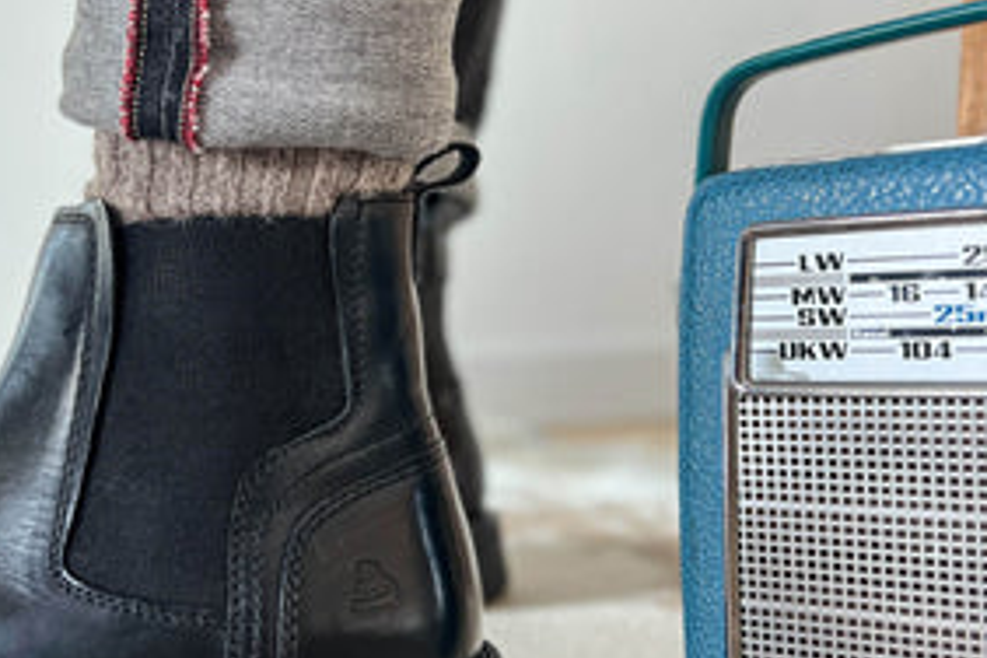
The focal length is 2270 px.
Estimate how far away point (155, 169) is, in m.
0.908
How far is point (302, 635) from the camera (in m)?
0.909
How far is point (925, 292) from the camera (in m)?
0.861
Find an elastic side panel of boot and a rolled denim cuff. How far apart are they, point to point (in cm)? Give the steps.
Elastic side panel of boot: at (201, 393), depth ~ 90.9 cm
Rolled denim cuff: at (260, 40), depth ~ 88.4 cm
Difference in the image plane ~ 14.1 cm
Depth difference = 90.9 - 88.4 = 2.5 cm
Straight-line distance = sqrt(difference in the image plane**2 + depth difference**2) = sqrt(14.1**2 + 2.5**2) = 14.3 cm
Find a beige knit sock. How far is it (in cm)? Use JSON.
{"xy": [232, 180], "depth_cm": 90.7}
